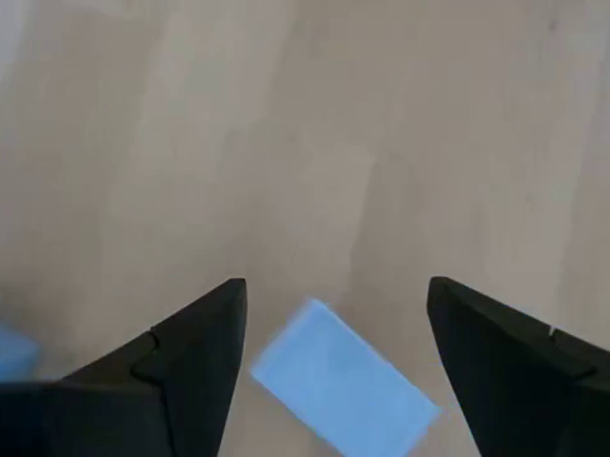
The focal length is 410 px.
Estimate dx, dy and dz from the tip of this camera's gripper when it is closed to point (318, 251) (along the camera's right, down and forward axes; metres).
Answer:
(-0.005, -0.009, 0.052)

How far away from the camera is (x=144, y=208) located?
0.152 meters

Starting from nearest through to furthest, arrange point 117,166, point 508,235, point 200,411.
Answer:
1. point 200,411
2. point 117,166
3. point 508,235

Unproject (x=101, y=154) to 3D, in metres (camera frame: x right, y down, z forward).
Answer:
(-0.075, -0.027, 0.151)

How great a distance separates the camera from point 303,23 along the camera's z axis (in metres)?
0.166

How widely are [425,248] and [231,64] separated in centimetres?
10.6

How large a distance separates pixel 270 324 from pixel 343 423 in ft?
0.146

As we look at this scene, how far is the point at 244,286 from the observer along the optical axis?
10.3cm

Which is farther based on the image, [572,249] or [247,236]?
[572,249]

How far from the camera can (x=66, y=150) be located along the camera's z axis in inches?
5.86

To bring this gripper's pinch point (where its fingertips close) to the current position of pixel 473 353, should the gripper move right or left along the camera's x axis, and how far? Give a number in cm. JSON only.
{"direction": "right", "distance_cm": 2.4}

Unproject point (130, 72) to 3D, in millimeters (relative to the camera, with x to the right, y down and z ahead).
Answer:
(-66, -59, 154)

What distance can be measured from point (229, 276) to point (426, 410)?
0.094 m

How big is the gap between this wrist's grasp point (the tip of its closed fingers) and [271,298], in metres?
0.054

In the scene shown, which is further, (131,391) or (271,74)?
(271,74)

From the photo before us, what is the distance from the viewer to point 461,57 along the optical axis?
0.577 feet

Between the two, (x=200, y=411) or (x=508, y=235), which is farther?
(x=508, y=235)

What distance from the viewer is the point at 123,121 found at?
0.501 feet

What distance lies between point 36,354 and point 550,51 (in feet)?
0.790

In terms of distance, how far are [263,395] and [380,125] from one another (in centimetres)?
11.5

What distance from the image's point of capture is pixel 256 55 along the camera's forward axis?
16.2 cm

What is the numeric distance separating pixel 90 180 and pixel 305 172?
0.079 m

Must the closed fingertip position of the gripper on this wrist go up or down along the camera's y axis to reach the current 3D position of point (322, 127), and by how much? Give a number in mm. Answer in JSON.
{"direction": "up", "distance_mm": 58}

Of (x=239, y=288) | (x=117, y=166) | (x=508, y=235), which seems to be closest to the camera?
(x=239, y=288)

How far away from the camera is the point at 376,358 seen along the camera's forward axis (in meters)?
0.159

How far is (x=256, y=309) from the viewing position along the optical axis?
156 millimetres

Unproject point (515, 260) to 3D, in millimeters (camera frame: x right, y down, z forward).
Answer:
(89, 14, 174)
